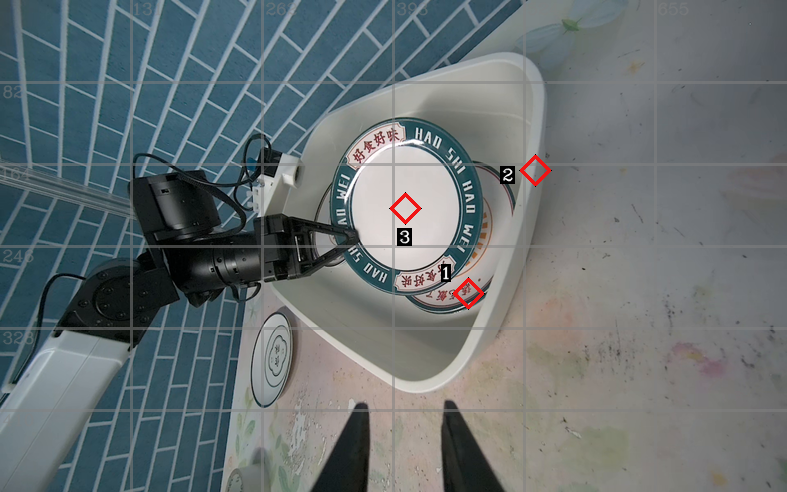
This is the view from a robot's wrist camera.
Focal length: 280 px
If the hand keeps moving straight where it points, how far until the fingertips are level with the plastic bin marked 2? Ignoring sideways offset, the plastic bin marked 2 is ahead of the fingertips along the tool axis by 6.5in.
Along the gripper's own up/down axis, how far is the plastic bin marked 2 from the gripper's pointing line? From the hand camera's perspective, the plastic bin marked 2 is offset from the gripper centerline by 1.8in up.
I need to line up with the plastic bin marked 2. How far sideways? Compared with the fingertips, the plastic bin marked 2 sits off to the side by 4.4in right.
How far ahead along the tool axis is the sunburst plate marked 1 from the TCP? Projected onto the approach axis, the distance from the fingertips to the sunburst plate marked 1 comes to 7.7in.
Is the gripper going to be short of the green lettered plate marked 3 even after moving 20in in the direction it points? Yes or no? No.
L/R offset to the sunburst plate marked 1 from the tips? The off-center distance of the sunburst plate marked 1 from the gripper centerline is 3.1in right.
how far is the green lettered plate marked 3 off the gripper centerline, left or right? The side offset from the fingertips to the green lettered plate marked 3 works out to 0.4in right.
